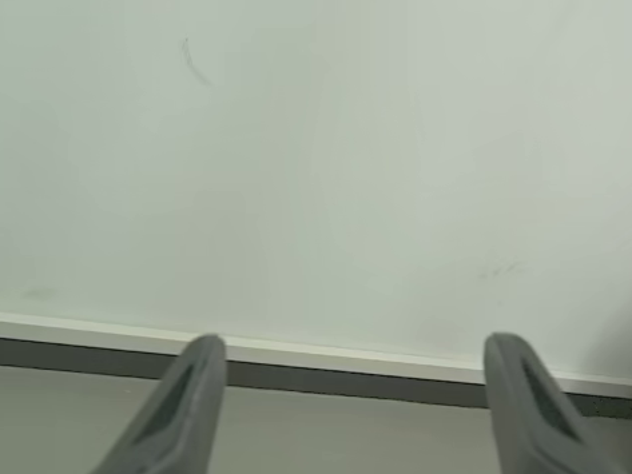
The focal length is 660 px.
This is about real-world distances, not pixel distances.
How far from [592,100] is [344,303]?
320 mm

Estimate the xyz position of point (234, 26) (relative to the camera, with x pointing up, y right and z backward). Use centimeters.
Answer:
(17.1, -6.6, -55.2)

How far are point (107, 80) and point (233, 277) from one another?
224 millimetres

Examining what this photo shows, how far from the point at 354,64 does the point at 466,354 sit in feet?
1.244

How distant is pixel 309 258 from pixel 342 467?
22.4cm

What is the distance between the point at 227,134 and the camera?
59.9 cm

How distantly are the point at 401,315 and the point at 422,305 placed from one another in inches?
1.06

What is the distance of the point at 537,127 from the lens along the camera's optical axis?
2.067ft

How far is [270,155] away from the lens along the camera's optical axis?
0.613 meters

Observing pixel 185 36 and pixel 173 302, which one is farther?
pixel 173 302

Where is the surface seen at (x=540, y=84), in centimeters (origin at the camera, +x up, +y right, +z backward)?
(14.0, 20.7, -60.9)

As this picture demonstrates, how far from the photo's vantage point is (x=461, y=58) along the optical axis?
58.7 cm

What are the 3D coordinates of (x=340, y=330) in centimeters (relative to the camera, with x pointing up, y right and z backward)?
(-10.5, 2.7, -73.3)

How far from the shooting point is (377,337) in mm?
744

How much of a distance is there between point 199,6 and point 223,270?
0.254 m

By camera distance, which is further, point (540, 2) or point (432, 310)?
point (432, 310)

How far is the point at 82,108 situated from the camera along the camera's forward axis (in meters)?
0.571

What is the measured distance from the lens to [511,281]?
0.723 metres

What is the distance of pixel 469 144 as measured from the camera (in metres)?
0.631

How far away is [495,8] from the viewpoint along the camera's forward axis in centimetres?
56.8
